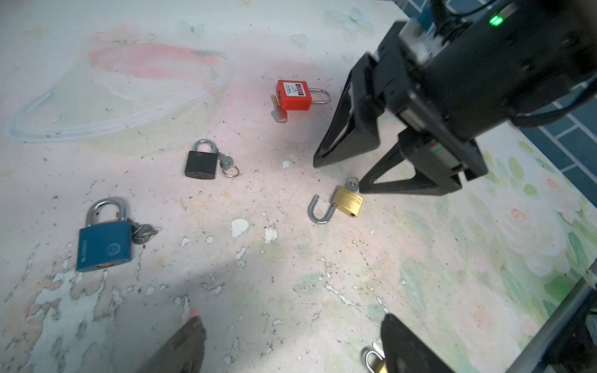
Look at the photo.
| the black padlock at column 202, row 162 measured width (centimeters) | 3.2 |
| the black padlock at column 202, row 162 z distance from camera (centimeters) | 23.8 |
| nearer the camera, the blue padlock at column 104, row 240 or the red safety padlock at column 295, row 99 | blue padlock |
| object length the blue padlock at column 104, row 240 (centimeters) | 6.6 |
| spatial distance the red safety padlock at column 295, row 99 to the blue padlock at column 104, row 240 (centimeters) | 27.3 |
